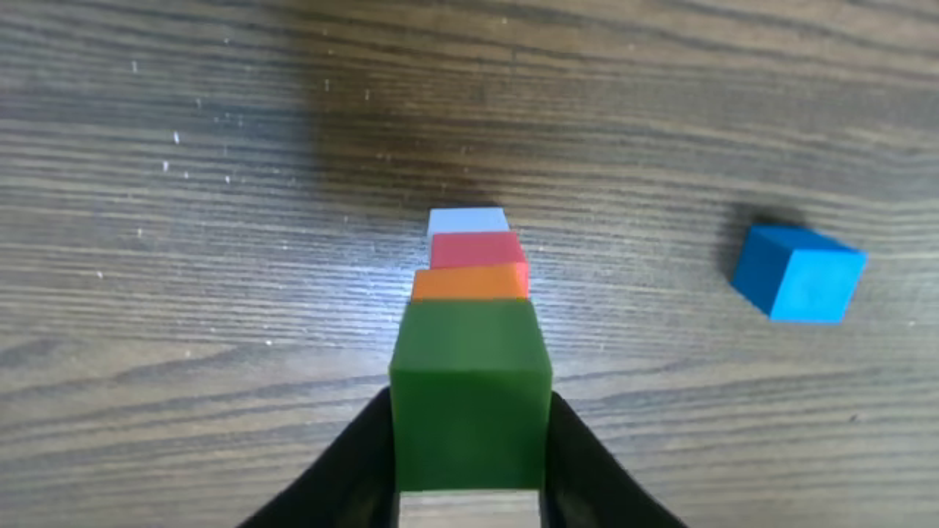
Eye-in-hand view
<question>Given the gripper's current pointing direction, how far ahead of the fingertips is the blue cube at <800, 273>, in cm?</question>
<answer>In the gripper's forward direction, the gap from the tips to the blue cube at <800, 273> measures 6.8 cm.</answer>
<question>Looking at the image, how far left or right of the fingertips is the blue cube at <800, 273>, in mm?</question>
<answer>Laterally, the blue cube at <800, 273> lies away from the gripper tips by 109 mm right.</answer>
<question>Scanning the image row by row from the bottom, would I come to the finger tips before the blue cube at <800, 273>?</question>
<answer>Yes.</answer>
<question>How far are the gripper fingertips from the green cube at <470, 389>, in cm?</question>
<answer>From the fingertips, the distance to the green cube at <470, 389> comes to 2.2 cm.</answer>
